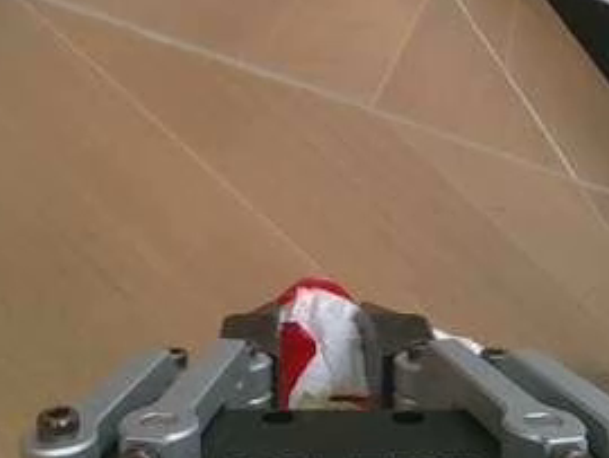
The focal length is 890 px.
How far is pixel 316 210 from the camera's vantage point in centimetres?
34.0

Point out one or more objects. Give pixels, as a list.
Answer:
- crumpled red-and-white wrapper (316, 341)

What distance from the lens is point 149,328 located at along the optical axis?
0.806 ft

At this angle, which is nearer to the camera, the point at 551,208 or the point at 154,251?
the point at 154,251

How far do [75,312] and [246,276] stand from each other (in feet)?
0.23

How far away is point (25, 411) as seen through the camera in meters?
0.20

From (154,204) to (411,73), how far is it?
25.9 centimetres

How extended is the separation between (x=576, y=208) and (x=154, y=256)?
346mm

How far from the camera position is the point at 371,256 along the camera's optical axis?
0.35 m

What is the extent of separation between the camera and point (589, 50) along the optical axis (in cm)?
82.8

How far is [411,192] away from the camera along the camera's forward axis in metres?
0.40

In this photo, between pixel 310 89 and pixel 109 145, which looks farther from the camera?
pixel 310 89

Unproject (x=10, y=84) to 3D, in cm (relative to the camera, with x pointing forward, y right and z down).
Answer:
(26.5, -9.0, -4.4)

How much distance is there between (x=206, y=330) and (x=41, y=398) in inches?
2.45

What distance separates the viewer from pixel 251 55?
0.38m

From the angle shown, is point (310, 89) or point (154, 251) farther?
point (310, 89)

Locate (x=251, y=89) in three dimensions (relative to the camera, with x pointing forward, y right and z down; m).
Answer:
(0.363, -0.022, -0.058)

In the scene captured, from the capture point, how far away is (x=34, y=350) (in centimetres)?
21.5
